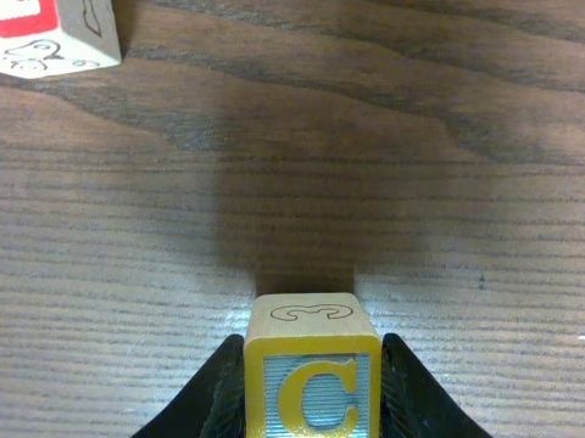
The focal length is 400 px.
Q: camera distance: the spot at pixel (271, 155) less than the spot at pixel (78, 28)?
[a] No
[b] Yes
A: [a]
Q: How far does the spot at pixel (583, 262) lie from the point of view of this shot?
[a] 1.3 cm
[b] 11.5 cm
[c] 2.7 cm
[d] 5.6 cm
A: [b]
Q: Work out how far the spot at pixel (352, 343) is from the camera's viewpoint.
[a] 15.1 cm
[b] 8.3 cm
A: [b]
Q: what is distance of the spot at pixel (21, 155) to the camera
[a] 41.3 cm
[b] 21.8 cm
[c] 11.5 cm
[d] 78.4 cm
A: [c]
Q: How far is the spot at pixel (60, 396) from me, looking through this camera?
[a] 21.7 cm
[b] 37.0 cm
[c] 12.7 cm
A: [c]
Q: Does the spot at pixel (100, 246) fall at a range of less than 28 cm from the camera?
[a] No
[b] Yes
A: [b]
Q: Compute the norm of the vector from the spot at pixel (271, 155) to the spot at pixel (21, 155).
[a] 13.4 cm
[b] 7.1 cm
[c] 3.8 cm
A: [b]
